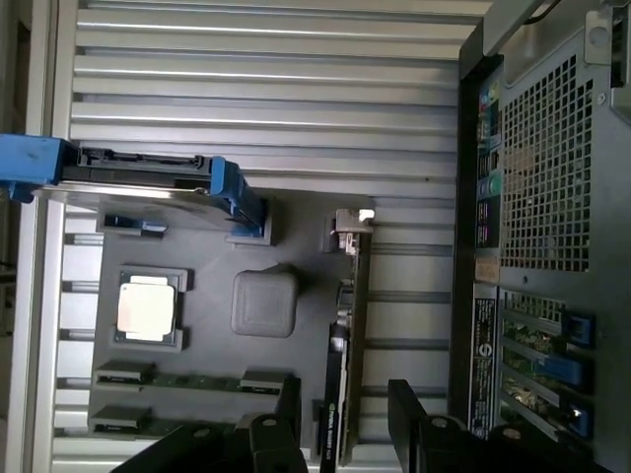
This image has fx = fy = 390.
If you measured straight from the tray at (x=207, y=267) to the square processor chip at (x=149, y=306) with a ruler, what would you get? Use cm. 5.2 cm
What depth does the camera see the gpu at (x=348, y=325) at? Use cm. 24.1 cm
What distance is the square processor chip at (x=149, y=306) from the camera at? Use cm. 29.5 cm
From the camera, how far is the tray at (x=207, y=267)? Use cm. 31.2 cm
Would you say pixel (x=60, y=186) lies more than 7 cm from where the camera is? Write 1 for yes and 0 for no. 1
